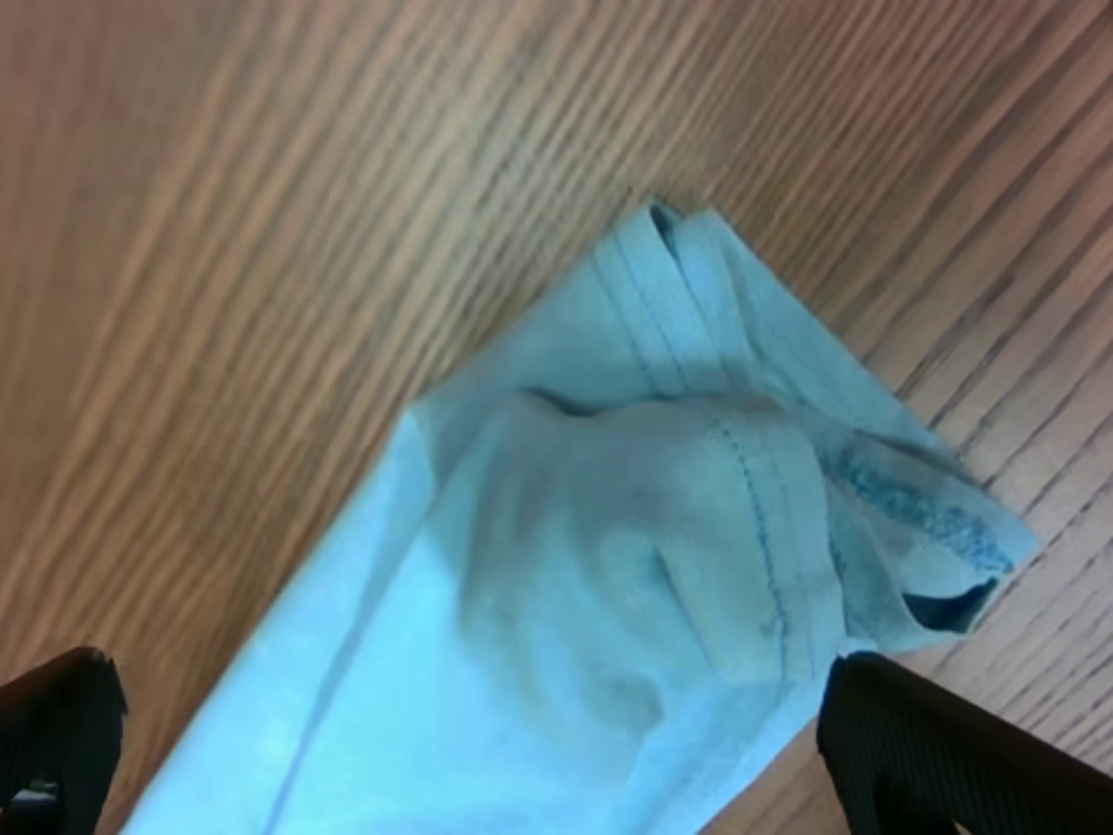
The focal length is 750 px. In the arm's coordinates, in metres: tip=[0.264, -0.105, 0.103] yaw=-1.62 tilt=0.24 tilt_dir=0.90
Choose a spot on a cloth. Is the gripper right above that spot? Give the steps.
Cloth: pixel (659, 518)
Going straight down, the gripper lands at: (538, 480)
Gap right in the picture: about 0.025 m
Gap up in the picture: about -0.004 m
Picture right, in the arm's axes = (cos(yaw), sin(yaw)) = (cos(-1.62), sin(-1.62)) = (-0.049, -0.999)
Picture up, in the arm's axes = (-sin(yaw), cos(yaw)) = (0.999, -0.049)
Move = gap right * picture right + gap up * picture up = 0.025 * (-0.049, -0.999) + (-0.004) * (0.999, -0.049) = (-0.005, -0.025) m
Goal = tip + move = (0.264, -0.105) + (-0.005, -0.025) = (0.259, -0.130) m
Distance to move = sqrt((-0.005)^2 + (-0.025)^2) = 0.025 m
Lined up (within 0.02 m)? 0.025 >= 0.02, so no
